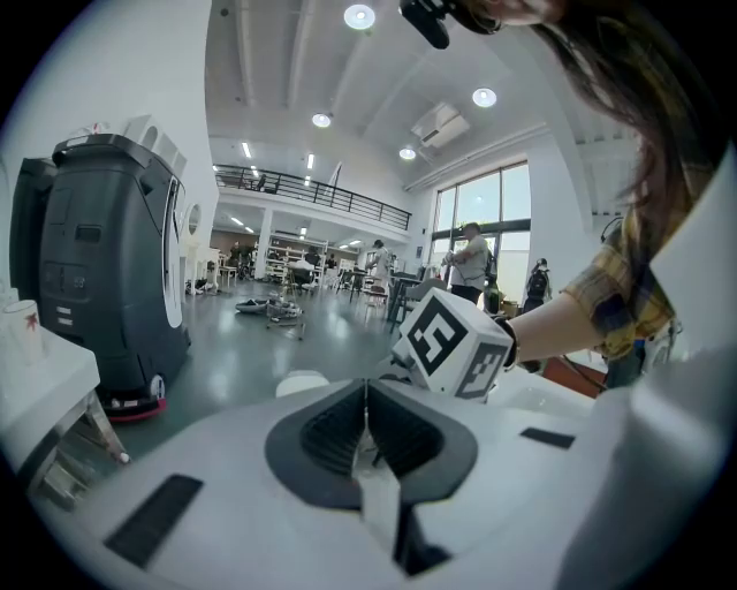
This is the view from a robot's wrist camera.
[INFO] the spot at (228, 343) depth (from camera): 109.8 centimetres
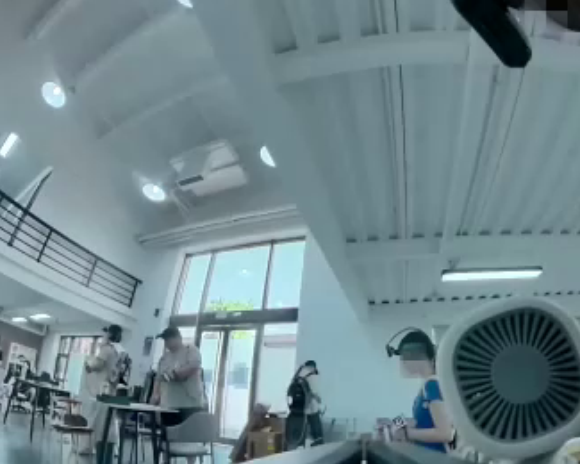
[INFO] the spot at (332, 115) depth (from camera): 160.3 centimetres
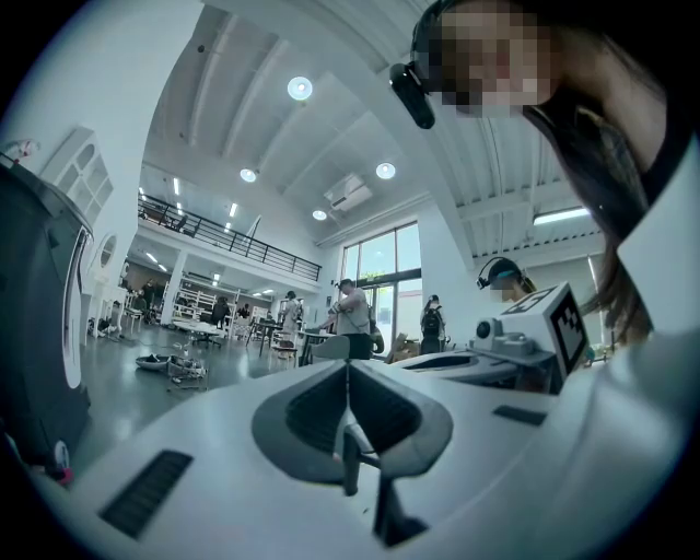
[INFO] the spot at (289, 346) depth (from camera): 246.5 centimetres
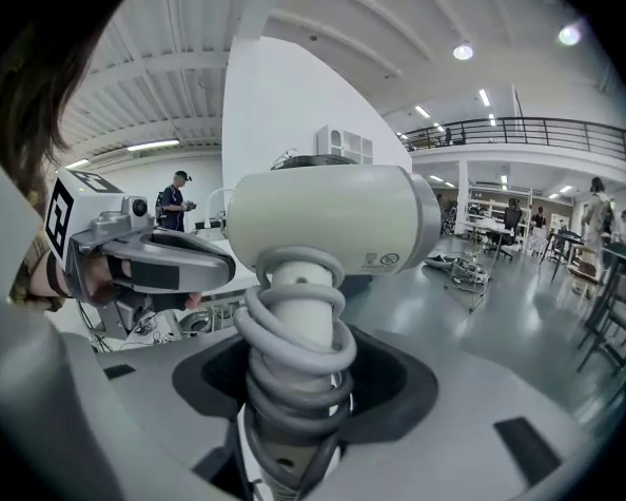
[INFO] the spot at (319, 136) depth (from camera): 187.1 centimetres
